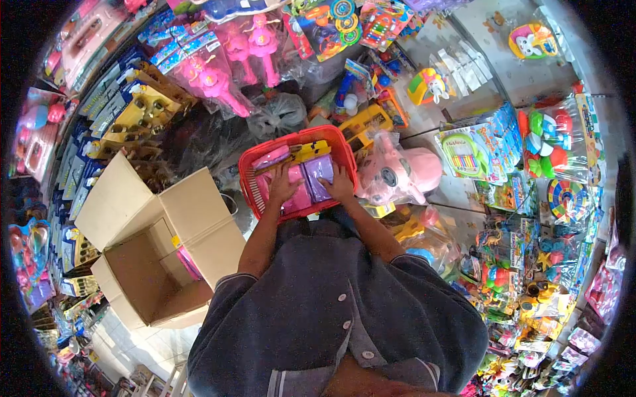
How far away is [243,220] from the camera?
58.78 inches

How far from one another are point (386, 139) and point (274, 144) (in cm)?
45.5

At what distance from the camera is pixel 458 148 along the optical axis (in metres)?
0.605

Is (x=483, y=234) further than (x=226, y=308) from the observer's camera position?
Yes

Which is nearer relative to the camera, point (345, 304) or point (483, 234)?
point (345, 304)

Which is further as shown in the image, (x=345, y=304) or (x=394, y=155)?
(x=394, y=155)

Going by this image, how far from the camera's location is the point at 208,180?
0.487 metres

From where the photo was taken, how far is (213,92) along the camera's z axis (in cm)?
42.4

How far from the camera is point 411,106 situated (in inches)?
41.28

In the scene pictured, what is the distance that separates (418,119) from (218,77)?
111.4cm

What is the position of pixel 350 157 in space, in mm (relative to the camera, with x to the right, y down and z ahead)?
(113, -172, 739)

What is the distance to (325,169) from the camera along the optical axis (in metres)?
0.737

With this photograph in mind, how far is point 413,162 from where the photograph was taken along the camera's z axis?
3.136 ft

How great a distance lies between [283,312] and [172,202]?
16.52 inches

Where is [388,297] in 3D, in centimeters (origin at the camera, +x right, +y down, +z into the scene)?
(9.4, 13.0, 25.2)

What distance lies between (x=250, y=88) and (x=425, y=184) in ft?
3.845

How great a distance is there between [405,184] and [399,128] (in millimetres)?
630

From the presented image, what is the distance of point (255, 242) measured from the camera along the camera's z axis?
48.8 cm

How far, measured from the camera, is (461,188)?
110.7cm

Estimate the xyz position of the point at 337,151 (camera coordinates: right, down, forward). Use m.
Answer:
(0.065, -0.200, 0.751)

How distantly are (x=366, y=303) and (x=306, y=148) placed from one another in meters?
0.729
